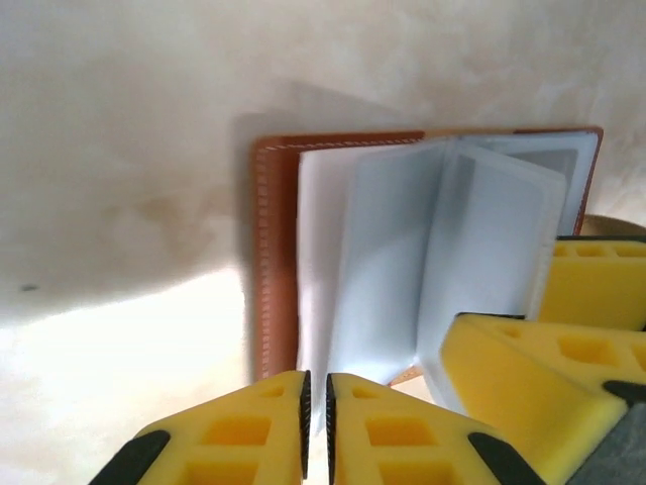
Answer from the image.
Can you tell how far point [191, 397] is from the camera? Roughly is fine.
It's 0.13 m away.
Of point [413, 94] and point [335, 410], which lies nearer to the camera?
It looks like point [335, 410] is nearer.
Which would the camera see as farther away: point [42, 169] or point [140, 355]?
Point [140, 355] sits farther back.
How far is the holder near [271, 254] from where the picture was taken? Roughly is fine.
Its depth is about 0.12 m.
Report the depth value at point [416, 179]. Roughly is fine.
Around 0.13 m.
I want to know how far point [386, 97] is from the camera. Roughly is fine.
Roughly 0.12 m from the viewpoint.
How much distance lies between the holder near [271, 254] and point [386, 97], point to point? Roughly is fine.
The distance is about 0.06 m.
